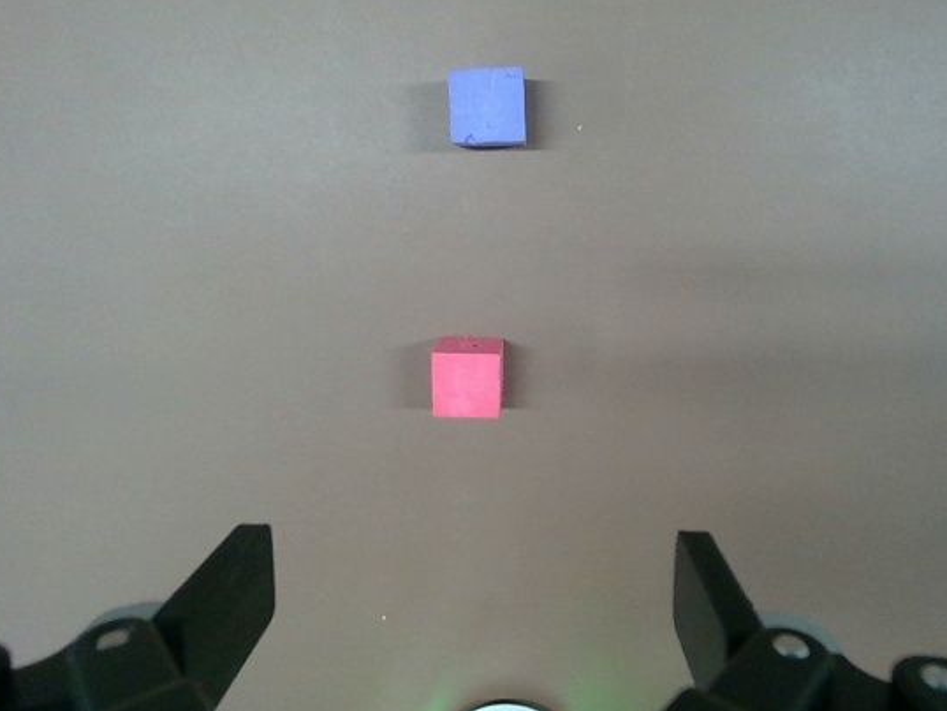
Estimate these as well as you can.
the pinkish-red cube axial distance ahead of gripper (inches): 17
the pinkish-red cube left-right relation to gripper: left
